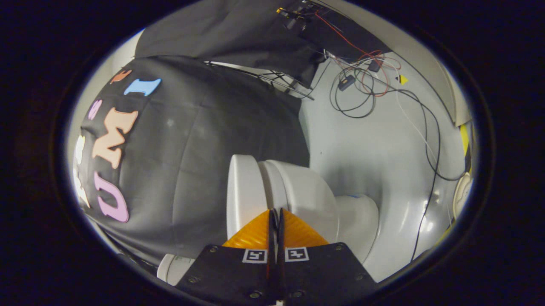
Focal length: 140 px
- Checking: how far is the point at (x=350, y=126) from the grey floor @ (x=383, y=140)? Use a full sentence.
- In the real scene, the point at (x=350, y=126) and the grey floor @ (x=383, y=140) are separated by 20.7 cm, point to point.
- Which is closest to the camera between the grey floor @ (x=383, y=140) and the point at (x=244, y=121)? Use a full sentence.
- The grey floor @ (x=383, y=140) and the point at (x=244, y=121) differ in depth, and the closer of them is the grey floor @ (x=383, y=140).
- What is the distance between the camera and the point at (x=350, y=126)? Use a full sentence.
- The distance between the lens and the point at (x=350, y=126) is 55.0 cm.
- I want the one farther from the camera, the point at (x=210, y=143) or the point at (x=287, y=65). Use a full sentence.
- Depth comparison of the point at (x=210, y=143) and the point at (x=287, y=65): the farther is the point at (x=287, y=65).
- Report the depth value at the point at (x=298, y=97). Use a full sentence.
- Looking through the camera, the point at (x=298, y=97) is about 102.9 cm away.
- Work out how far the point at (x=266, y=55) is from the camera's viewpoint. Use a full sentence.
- The range from the camera to the point at (x=266, y=55) is 69.0 cm.
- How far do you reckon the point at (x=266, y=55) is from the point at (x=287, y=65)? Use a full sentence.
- The estimated distance from the point at (x=287, y=65) to the point at (x=266, y=55) is 18.0 cm.
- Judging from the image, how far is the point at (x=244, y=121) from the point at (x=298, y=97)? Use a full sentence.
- The estimated distance from the point at (x=298, y=97) to the point at (x=244, y=121) is 59.5 cm.
